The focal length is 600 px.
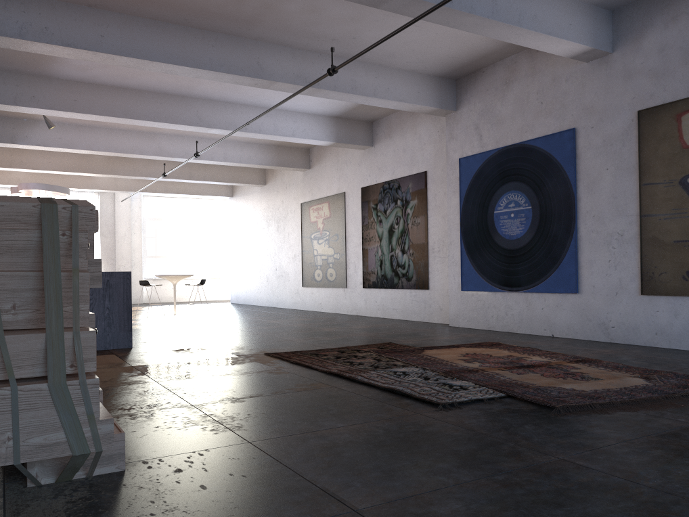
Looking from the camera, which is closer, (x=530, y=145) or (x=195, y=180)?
(x=530, y=145)

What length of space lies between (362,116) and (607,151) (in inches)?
221

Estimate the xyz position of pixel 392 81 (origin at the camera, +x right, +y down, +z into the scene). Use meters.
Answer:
(0.72, -2.65, 9.02)

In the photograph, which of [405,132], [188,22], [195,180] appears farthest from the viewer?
[195,180]

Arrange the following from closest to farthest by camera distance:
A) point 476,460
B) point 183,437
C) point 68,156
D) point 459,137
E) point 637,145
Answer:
point 476,460
point 183,437
point 637,145
point 459,137
point 68,156

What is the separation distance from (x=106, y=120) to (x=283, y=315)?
5.47 meters

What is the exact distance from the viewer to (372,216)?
40.2ft

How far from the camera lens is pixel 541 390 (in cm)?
415

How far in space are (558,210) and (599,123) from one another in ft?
3.89

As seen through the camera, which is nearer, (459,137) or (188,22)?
(188,22)

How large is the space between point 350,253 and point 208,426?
9651 millimetres

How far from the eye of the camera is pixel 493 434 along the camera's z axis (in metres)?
3.17

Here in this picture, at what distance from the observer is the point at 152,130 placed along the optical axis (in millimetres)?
12792

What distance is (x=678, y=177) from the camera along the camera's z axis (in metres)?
6.35

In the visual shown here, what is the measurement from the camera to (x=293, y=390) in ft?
15.0

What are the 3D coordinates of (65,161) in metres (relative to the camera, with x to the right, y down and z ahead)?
(-6.71, -2.34, 14.82)

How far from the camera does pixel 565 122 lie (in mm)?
7703

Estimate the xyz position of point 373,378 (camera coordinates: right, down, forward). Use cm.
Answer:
(24, 97, 481)

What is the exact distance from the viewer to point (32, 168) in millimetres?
14461

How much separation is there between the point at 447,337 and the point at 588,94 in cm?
358

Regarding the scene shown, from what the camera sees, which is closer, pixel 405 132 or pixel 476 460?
pixel 476 460

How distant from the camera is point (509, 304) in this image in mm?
8553

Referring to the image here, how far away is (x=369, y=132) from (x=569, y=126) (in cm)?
522
